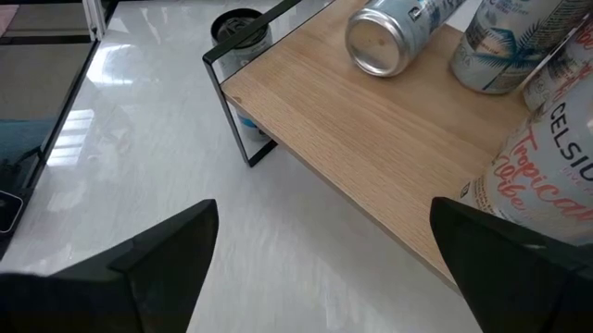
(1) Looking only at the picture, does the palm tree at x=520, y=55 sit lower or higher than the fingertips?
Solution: higher
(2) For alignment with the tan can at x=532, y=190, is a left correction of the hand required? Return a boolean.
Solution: false
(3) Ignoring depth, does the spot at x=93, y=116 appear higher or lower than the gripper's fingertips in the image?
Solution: higher
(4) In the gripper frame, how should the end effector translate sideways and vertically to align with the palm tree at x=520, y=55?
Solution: right 14.6 cm, up 5.6 cm
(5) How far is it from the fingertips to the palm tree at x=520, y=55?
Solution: 19.9 cm
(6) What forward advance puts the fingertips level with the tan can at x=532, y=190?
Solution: 1.9 cm
